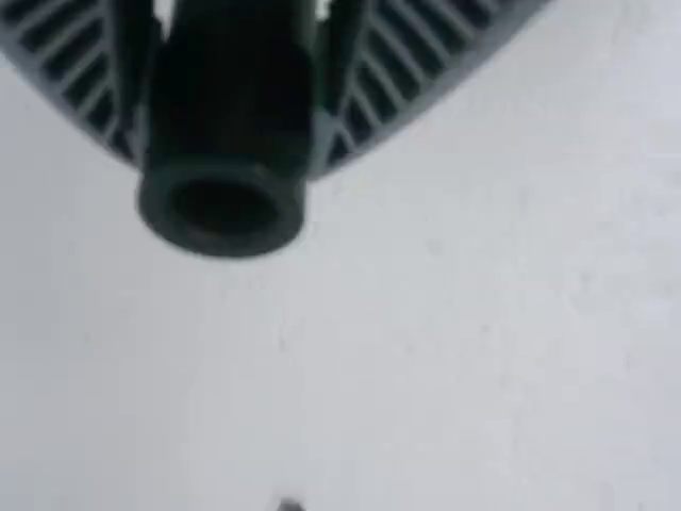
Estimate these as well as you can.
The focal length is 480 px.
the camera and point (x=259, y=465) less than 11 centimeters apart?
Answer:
no
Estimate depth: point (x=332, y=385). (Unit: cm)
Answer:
The camera is 25.6 centimeters from point (x=332, y=385).
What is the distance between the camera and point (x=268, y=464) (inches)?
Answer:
9.5 inches.
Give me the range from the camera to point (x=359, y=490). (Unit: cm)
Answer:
Somewhere near 23.6 centimeters.
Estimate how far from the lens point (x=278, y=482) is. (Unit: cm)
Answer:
Close to 23.9 centimeters.
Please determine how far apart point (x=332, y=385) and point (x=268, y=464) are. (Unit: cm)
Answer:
Around 4.9 centimeters, point to point.
